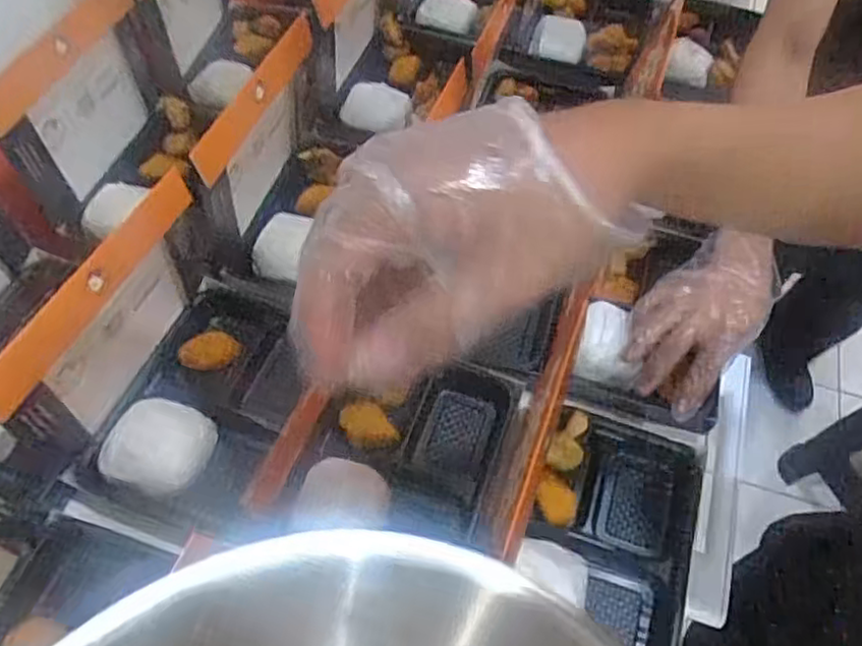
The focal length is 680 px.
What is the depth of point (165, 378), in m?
0.609
